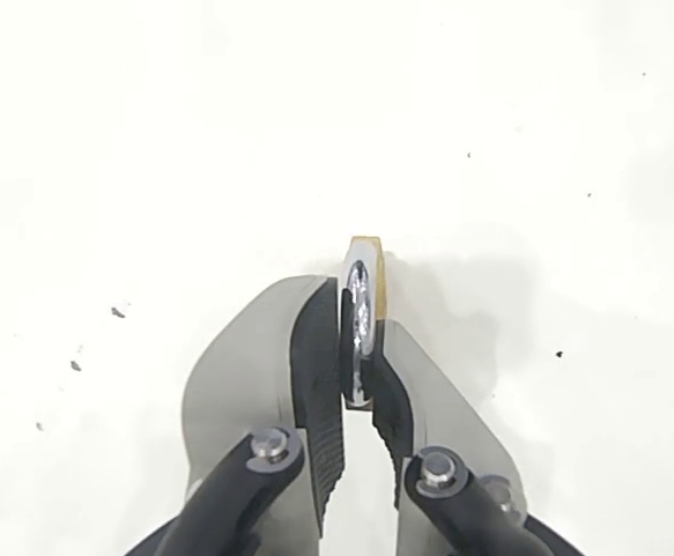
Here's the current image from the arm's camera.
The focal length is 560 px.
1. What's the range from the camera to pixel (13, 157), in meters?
0.197
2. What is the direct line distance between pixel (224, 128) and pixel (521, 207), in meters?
0.099
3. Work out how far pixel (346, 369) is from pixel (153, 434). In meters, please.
0.104
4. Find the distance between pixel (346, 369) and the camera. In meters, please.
0.116
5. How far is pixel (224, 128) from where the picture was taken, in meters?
0.187
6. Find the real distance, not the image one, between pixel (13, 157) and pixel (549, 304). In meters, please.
0.187
